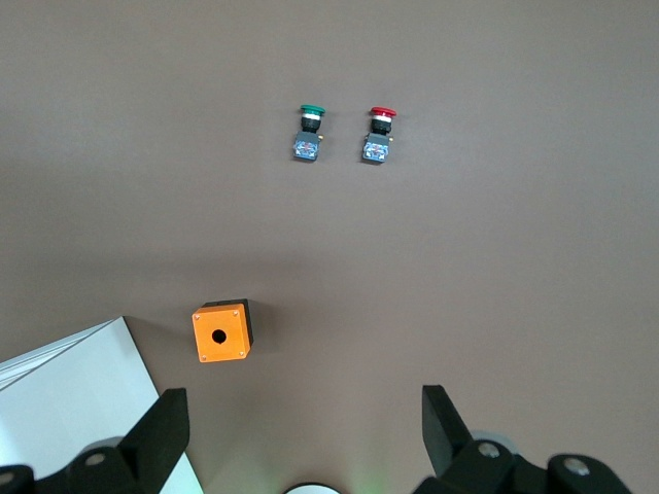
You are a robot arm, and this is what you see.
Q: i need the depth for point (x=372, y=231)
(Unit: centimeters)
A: 63.4 cm.
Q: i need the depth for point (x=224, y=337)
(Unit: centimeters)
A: 60.4 cm.
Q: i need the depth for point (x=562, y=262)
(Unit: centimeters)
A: 64.0 cm.
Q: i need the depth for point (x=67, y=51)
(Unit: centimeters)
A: 59.7 cm.
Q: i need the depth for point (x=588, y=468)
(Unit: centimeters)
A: 9.3 cm.
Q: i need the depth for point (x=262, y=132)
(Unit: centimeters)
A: 61.4 cm.
